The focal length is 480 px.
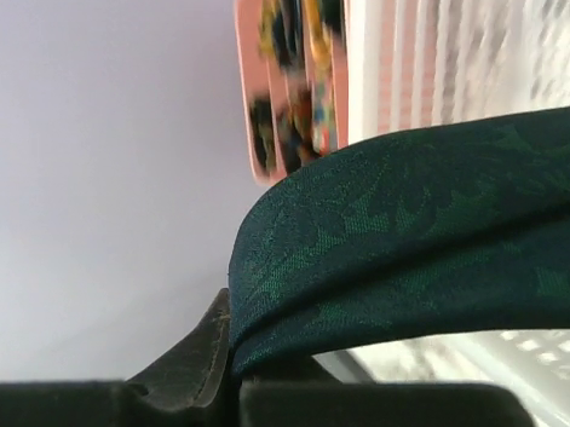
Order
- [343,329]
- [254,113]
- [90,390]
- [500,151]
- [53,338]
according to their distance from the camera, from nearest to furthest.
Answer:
[90,390]
[343,329]
[500,151]
[254,113]
[53,338]

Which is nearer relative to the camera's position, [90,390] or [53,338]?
[90,390]

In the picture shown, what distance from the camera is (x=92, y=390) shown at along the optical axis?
1.30 inches

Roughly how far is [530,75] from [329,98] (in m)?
0.164

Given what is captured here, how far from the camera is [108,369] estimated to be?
70.8 centimetres

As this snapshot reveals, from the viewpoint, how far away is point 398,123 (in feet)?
1.027

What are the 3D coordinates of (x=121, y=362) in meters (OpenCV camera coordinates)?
(-0.253, 0.231, 0.713)

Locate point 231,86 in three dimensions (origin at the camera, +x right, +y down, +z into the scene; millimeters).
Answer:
(-75, -176, 669)

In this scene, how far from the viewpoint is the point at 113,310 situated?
0.689m

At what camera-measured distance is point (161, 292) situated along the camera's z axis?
709mm

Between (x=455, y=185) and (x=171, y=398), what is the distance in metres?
0.076

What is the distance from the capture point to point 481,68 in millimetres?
311

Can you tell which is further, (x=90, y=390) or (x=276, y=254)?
(x=276, y=254)

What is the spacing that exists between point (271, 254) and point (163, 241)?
611 mm

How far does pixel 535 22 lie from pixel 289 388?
325 mm

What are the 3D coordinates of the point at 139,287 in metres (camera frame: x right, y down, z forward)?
(-0.217, 0.110, 0.695)

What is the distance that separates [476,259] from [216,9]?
620 mm

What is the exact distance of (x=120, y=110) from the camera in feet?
2.063

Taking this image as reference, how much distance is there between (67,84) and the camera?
600 mm

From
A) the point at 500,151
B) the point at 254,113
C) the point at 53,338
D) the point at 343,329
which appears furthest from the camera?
the point at 53,338

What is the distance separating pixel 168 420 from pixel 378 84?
0.944 feet

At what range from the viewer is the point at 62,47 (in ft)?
1.930

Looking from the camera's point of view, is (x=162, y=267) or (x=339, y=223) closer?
(x=339, y=223)
